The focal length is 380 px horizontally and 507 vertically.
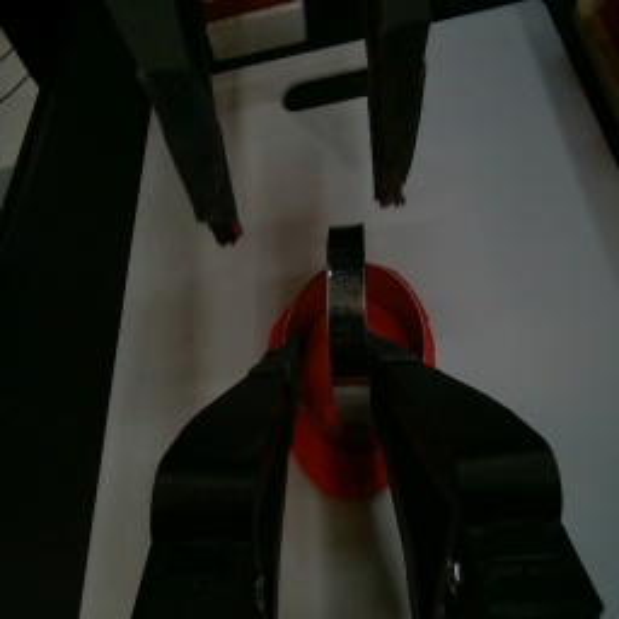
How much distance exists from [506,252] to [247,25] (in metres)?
0.22

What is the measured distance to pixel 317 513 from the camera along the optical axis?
16.2 cm

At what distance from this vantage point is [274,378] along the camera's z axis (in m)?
0.11

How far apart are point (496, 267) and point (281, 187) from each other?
125mm

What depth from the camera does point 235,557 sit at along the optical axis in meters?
0.07

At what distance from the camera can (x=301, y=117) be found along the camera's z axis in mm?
251

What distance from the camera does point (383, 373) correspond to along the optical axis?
0.374ft

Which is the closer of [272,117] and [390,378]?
[390,378]

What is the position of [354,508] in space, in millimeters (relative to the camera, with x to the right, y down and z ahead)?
(20, 63, 160)

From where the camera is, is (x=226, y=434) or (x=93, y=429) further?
(x=93, y=429)

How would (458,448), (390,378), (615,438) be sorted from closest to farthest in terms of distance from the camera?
1. (458,448)
2. (390,378)
3. (615,438)

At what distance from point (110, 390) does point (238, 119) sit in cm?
15.4

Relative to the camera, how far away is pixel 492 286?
0.19 m

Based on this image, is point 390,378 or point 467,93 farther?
point 467,93

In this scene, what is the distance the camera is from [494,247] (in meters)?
0.20

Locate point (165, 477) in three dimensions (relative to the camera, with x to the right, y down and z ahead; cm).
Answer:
(-2.7, 2.4, 7.2)

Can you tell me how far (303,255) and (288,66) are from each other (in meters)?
0.13

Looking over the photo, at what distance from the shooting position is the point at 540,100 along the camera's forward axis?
0.23 metres

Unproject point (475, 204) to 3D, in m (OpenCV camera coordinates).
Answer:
(0.092, -0.044, 0.206)

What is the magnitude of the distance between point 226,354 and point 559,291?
6.54 inches

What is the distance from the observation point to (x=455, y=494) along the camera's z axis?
71mm

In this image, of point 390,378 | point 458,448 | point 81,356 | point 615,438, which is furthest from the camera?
point 81,356
